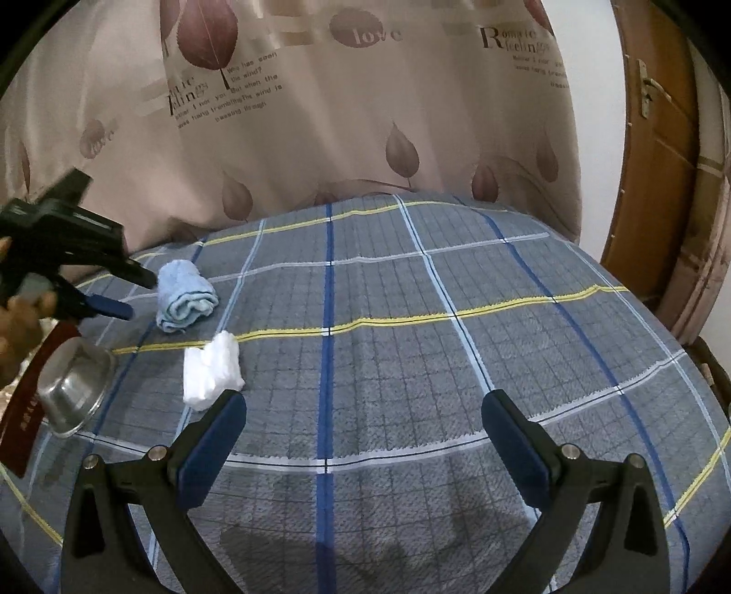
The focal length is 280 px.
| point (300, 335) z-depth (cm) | 22.0 |
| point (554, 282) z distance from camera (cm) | 24.0 |
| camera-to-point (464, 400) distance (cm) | 15.9 |
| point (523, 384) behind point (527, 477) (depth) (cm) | 9.7 |
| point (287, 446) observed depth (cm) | 14.4 |
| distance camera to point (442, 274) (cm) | 26.9 |
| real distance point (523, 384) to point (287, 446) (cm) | 15.2 |
